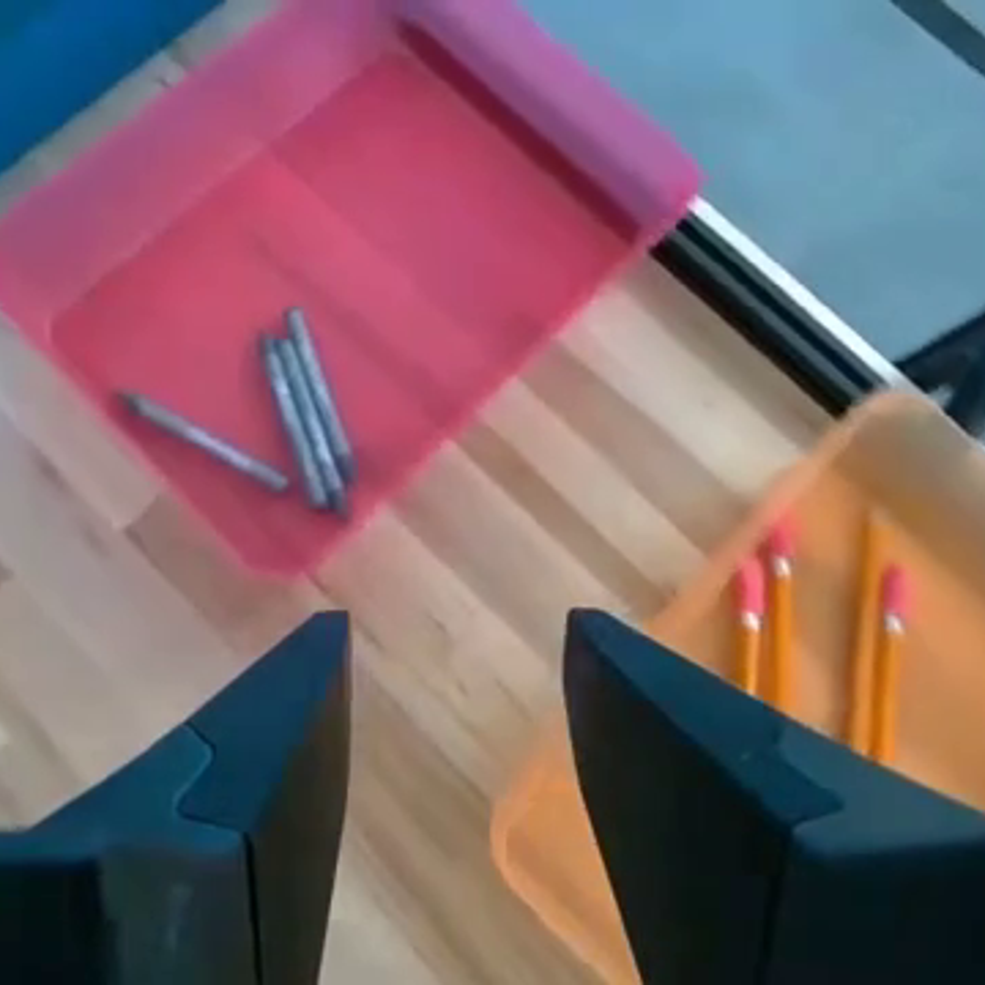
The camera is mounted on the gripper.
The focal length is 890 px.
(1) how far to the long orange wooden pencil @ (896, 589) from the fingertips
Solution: 14.3 inches.
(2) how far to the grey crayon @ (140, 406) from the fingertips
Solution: 12.5 inches.
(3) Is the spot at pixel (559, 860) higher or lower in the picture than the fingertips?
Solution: Lower.
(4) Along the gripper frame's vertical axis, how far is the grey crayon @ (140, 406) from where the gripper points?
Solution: Down by 1.8 inches.
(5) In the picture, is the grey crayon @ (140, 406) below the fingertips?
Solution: No.
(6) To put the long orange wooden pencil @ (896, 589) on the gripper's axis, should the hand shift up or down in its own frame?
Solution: Down.
